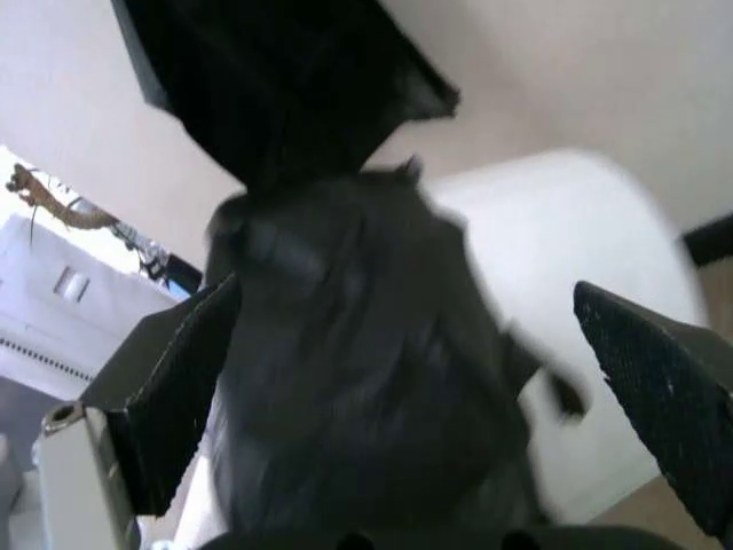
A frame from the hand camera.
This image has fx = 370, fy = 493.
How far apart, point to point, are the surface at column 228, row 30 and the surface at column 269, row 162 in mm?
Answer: 111 millimeters
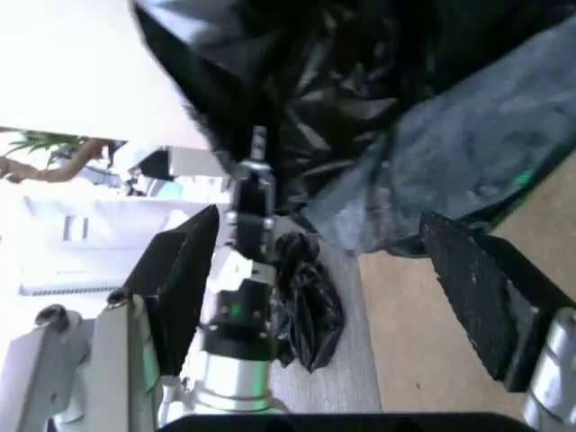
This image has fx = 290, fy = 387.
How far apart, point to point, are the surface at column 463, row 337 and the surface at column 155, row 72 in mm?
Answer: 687 millimeters
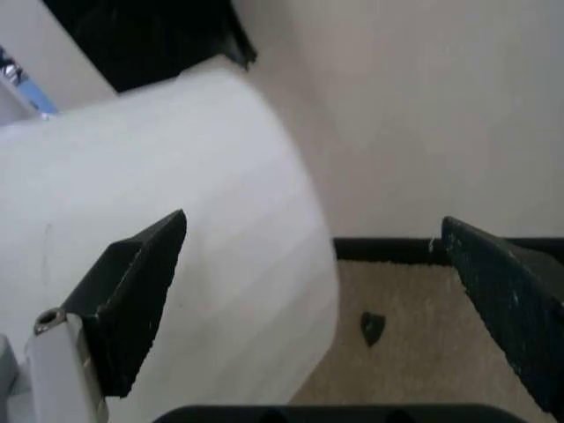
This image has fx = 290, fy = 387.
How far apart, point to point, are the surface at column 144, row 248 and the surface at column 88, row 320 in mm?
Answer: 26 millimeters
